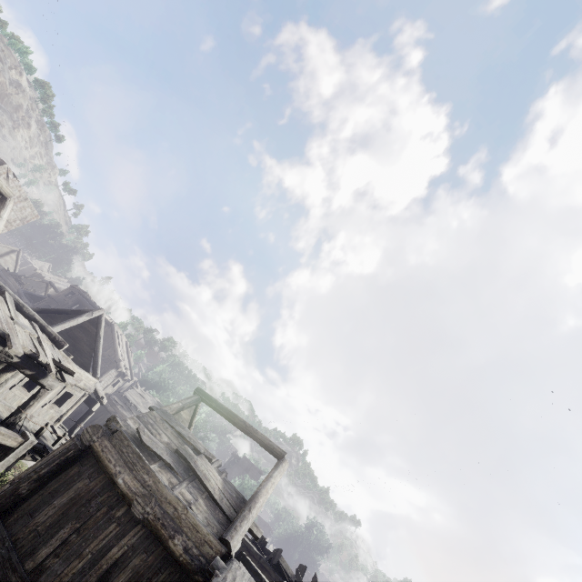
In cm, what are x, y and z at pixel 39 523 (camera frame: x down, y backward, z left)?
(557, -698, 603)

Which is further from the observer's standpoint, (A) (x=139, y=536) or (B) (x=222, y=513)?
(B) (x=222, y=513)

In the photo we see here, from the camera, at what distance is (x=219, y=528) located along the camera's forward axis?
760 cm

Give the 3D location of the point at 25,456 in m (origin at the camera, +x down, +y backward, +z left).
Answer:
(7.45, -13.14, 11.97)

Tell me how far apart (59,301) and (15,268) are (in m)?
16.7

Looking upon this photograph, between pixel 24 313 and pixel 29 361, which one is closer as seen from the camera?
pixel 29 361

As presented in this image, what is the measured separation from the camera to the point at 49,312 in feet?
68.0

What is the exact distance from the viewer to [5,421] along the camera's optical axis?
11.9 meters

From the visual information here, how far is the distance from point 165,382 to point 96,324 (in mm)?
32770

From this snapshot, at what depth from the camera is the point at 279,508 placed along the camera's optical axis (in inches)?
2712

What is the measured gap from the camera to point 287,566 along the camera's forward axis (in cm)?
1173

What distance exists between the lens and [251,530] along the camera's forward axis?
27.5 feet

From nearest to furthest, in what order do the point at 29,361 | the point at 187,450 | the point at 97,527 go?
the point at 97,527 < the point at 187,450 < the point at 29,361

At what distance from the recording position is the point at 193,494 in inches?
320

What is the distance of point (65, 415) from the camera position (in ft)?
55.6

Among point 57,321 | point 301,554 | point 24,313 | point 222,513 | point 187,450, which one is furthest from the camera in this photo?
point 301,554

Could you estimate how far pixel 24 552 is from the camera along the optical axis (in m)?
6.63

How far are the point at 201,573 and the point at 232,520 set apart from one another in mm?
1550

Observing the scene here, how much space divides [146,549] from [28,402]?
9.64m

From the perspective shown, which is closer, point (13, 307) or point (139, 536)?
point (139, 536)

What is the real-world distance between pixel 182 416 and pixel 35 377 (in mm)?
6150

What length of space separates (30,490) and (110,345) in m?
31.7

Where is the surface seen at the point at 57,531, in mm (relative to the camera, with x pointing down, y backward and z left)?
(5718, -6918, 5545)
